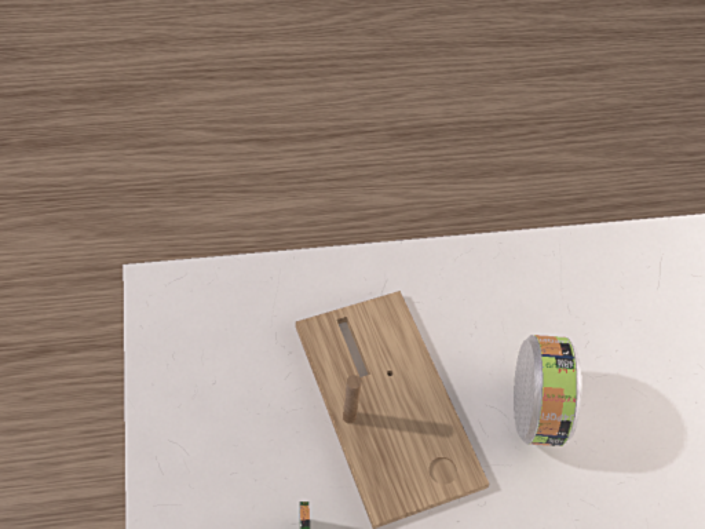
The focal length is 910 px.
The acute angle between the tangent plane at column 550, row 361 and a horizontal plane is 5 degrees.
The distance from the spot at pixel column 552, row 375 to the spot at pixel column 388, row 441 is 5.5 inches.
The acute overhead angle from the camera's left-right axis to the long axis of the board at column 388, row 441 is 69 degrees.
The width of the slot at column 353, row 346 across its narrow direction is 0.4 inches.
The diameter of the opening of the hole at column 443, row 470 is 0.9 inches.
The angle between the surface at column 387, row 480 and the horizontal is 0 degrees.
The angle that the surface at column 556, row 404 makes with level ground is 40 degrees.
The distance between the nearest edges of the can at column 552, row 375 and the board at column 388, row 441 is 1.5 inches.
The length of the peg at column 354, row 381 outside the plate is 2.6 inches.
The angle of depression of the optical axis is 57 degrees.
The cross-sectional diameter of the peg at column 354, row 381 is 0.4 inches.
